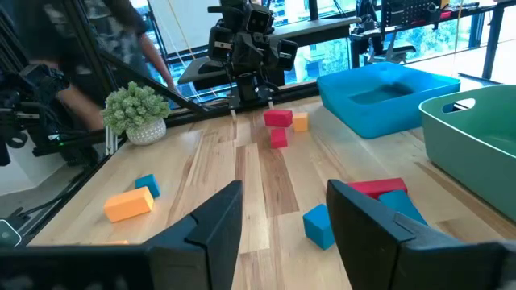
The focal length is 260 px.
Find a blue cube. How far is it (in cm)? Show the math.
Position in the image: (316, 217)
Edges: (313, 209), (322, 248)
Size in pixels = sqrt((322 - 313)^2 + (248 - 209)^2) = 40 px
Actual size ≈ 4.1 cm
Depth = focal length * actual size / size in pixels = 260 * 4.1 / 40 = 26.6 cm
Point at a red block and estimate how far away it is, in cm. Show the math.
Position in the image: (278, 117)
Edges: (264, 118), (292, 118)
Size in pixels = 292 - 264 = 28 px
Actual size ≈ 6.5 cm
Depth = focal length * actual size / size in pixels = 260 * 6.5 / 28 = 60.4 cm
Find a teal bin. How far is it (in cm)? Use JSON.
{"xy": [468, 117], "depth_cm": 37.6}
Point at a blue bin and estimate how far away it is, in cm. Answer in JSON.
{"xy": [373, 95], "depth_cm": 65.0}
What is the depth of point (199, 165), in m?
0.501
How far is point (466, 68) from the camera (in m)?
3.181
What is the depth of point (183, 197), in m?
0.416
